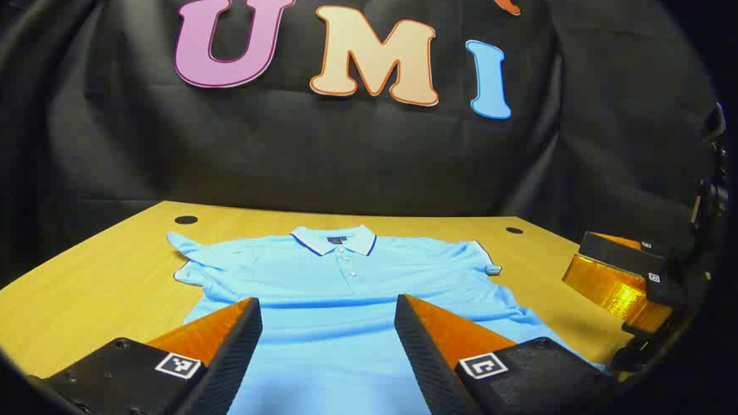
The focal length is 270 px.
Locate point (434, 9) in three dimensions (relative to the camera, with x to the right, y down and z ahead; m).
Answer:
(0.218, -0.631, 0.553)

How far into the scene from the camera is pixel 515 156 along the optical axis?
0.734m

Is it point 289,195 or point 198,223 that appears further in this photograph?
point 289,195

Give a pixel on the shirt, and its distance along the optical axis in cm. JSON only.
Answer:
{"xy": [332, 301], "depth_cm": 29.3}

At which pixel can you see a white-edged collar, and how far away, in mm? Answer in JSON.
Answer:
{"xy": [333, 239], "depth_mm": 517}

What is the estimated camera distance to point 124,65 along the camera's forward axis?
1.290ft

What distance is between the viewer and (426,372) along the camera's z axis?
0.087 meters

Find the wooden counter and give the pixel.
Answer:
(89, 292)

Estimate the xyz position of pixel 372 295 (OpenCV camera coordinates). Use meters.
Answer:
(0.007, 0.125, 0.321)

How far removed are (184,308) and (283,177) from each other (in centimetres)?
45.1

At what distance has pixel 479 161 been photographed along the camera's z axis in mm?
718

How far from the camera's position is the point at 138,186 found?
531 mm

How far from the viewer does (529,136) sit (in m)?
0.723

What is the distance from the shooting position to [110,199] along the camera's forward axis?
0.490 metres

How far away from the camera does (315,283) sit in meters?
0.348

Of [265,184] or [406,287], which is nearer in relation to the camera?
[406,287]

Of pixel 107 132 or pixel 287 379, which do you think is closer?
pixel 287 379

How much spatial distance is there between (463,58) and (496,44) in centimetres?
16.1

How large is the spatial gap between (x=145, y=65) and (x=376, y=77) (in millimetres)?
628

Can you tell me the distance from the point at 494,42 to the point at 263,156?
2.588 ft
